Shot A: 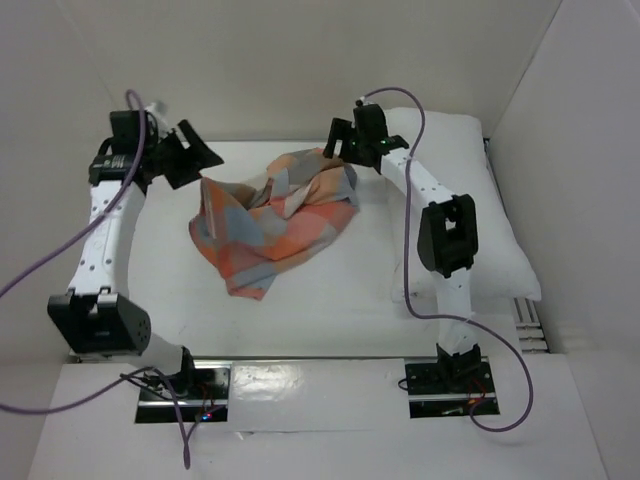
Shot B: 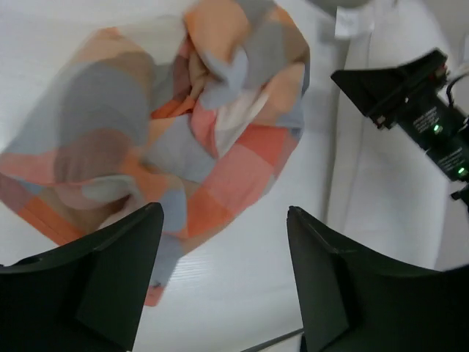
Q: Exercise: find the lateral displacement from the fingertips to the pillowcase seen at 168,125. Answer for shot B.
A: 8.7 cm left.
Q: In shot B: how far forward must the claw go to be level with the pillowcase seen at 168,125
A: 22.7 cm.
